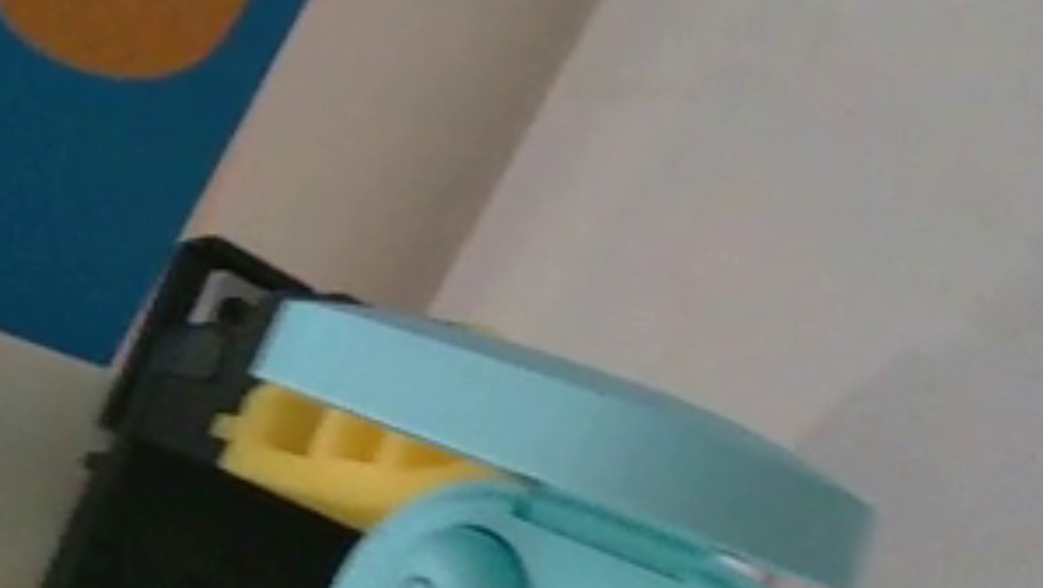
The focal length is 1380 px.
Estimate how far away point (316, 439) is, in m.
0.177
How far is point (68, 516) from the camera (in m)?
0.210
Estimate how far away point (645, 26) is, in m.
0.722
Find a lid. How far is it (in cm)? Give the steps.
Position in the image: (544, 418)
Opposite edges: (549, 484), (591, 373)
Size in pixels = √((591 − 549)² + (484 − 373)²) = 119 px
Real size ≈ 1.2 cm
Distance from the camera = focal length × real size / size in pixels = 1380 × 1.2 / 119 = 13.9 cm
